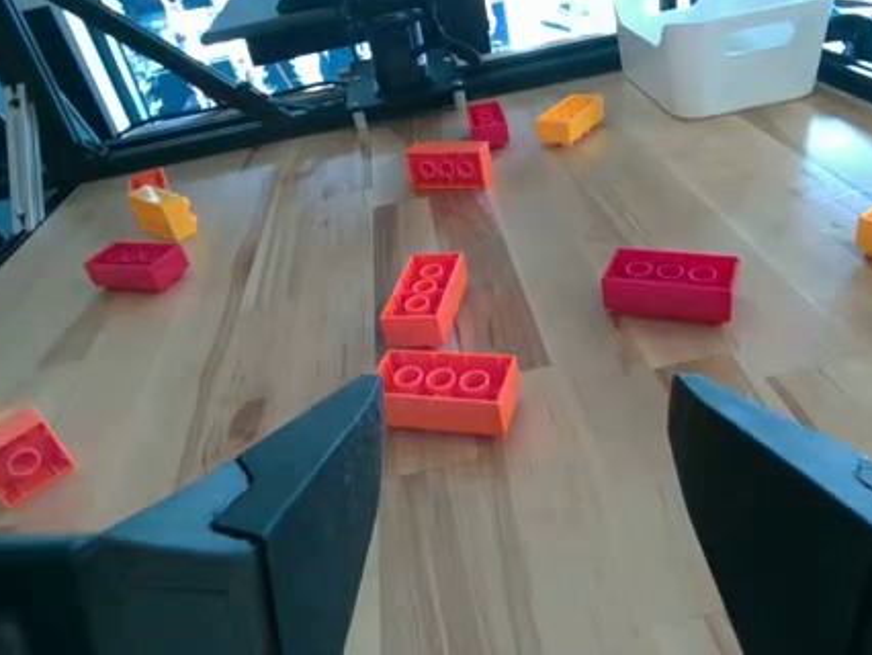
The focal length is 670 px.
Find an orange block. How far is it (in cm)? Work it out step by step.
Position in the image: (451, 389)
Edge pixels: (447, 431), (450, 353)
Span in pixels = √((450 - 447)² + (431 - 353)²) = 78 px
Actual span ≈ 3.7 cm
Depth = focal length × actual span / span in pixels = 670 × 3.7 / 78 = 31.8 cm
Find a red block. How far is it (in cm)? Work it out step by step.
Position in the image: (670, 285)
Edge pixels: (602, 280), (733, 290)
Span in pixels = √((733 - 602)² + (290 - 280)²) = 131 px
Actual span ≈ 6.3 cm
Depth = focal length × actual span / span in pixels = 670 × 6.3 / 131 = 32.2 cm
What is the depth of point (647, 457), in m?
0.272
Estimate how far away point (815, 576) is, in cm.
6.8
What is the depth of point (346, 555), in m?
0.085
